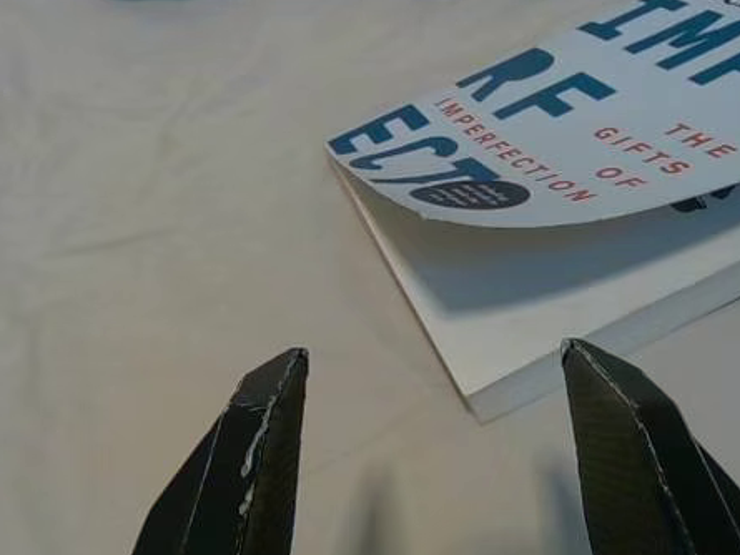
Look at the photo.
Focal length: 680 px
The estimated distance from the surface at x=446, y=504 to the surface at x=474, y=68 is 191 mm.
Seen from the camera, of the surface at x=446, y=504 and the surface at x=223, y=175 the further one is the surface at x=223, y=175.
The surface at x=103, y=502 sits 213 mm from the camera.
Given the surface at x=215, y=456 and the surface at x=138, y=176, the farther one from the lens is the surface at x=138, y=176.
